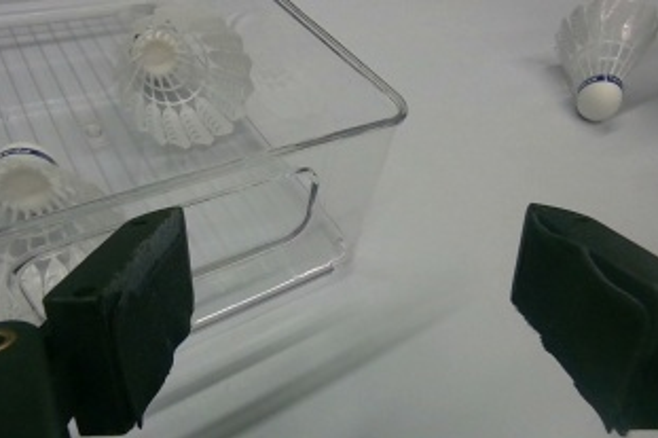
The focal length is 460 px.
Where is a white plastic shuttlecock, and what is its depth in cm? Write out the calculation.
Location: (610, 28)
Endpoints: (560, 32), (631, 68)
Size in the image = √((631 - 560)² + (68 - 32)²) = 80 px
Physical size ≈ 5.5 cm
Distance = focal length × physical size / size in the image = 460 × 5.5 / 80 = 31.6 cm
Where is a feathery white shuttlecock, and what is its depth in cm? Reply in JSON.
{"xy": [185, 85], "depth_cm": 24.8}
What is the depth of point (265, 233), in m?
0.207
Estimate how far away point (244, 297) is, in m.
0.185
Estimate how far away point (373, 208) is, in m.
0.229
